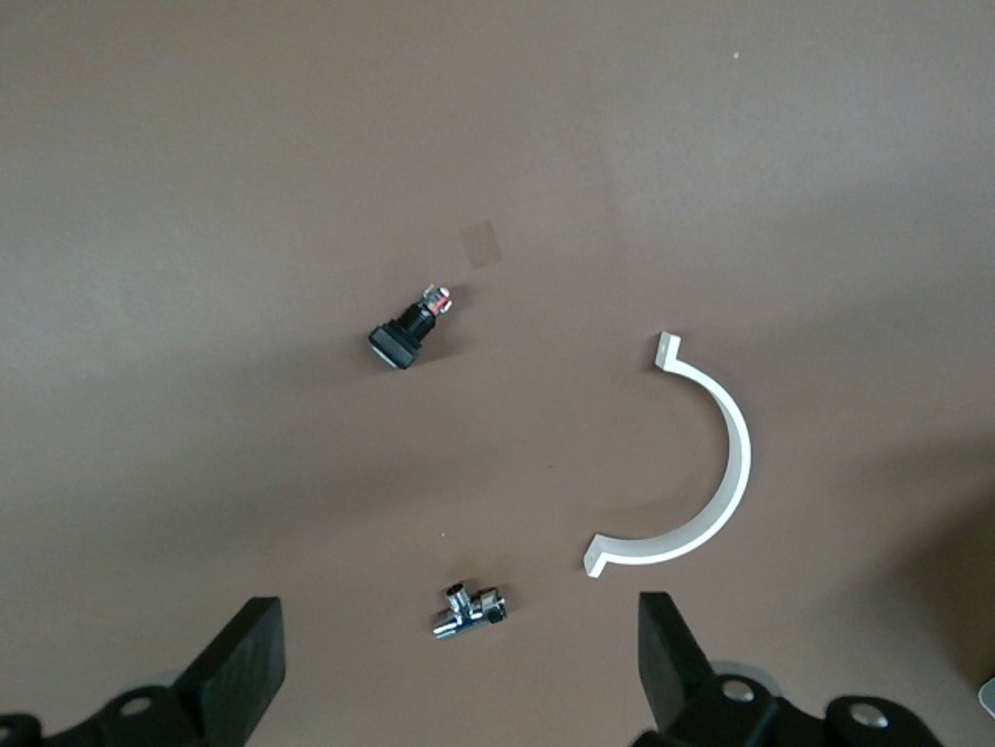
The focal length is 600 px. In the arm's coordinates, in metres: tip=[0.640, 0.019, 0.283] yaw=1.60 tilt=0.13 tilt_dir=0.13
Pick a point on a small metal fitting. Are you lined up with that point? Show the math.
Small metal fitting: pixel (468, 610)
Spot straight below the gripper: (483, 379)
Gap right in the picture ~ -0.016 m
Gap up in the picture ~ -0.182 m
Picture right, in the arm's axes = (cos(yaw), sin(yaw)) = (cos(1.60), sin(1.60)) = (-0.029, 1.000)
Picture up, in the arm's axes = (-sin(yaw), cos(yaw)) = (-1.000, -0.029)
Move = gap right * picture right + gap up * picture up = -0.016 * (-0.029, 1.000) + (-0.182) * (-1.000, -0.029) = (0.182, -0.011) m
New position = tip + move = (0.640, 0.019) + (0.182, -0.011) = (0.822, 0.008) m
Length of the move = sqrt(0.182**2 + (-0.011)**2) = 0.182 m
Lined up (within 0.02 m)? 0.182 >= 0.02, so no
